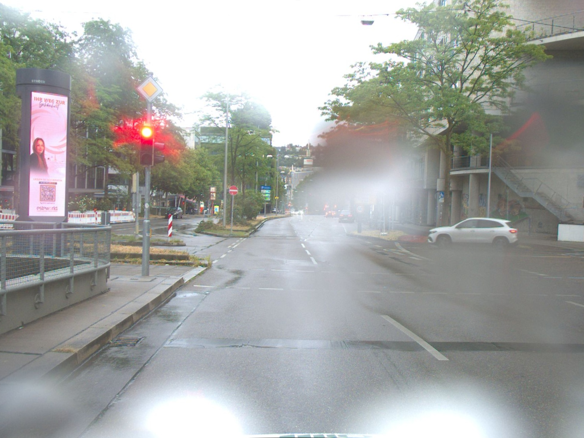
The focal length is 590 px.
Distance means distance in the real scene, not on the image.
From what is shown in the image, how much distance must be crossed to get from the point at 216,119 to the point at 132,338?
134 ft

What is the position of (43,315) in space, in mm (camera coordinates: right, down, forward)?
(-3166, 1170, 7544)

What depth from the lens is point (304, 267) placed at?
1708cm

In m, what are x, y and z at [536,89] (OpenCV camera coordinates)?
(17.48, -8.86, 42.06)

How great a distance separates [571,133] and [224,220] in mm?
32725

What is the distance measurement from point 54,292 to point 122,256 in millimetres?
9117

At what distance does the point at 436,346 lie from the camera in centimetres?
711

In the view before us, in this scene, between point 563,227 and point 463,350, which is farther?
point 563,227

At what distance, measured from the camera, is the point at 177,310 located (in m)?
9.56

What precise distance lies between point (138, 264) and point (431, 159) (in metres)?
54.2

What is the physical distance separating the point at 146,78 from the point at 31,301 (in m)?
6.59

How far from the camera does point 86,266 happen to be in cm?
903

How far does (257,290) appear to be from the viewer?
12.0 metres

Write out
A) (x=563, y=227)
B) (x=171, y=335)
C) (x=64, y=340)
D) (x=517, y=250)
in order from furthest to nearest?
(x=563, y=227), (x=517, y=250), (x=171, y=335), (x=64, y=340)

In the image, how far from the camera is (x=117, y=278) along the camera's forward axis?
11.7 meters

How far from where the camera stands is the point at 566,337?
7749 mm

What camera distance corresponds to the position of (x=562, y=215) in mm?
38311

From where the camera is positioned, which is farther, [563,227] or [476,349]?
[563,227]

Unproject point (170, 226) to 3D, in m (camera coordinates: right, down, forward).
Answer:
(-5.69, 0.32, 27.53)

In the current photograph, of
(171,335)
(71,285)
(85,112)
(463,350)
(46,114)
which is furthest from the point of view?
(85,112)

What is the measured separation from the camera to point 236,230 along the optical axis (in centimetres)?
4208

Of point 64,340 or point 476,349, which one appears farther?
point 476,349

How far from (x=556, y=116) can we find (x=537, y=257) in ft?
73.8
